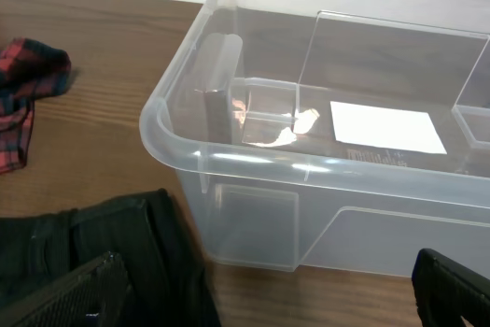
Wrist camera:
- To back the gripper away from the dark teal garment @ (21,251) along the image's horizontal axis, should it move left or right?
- Right.
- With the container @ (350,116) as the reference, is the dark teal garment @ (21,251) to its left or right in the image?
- Left.
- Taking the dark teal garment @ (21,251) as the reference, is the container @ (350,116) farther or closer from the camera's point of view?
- Farther.
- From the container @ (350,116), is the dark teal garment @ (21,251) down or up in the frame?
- Down.
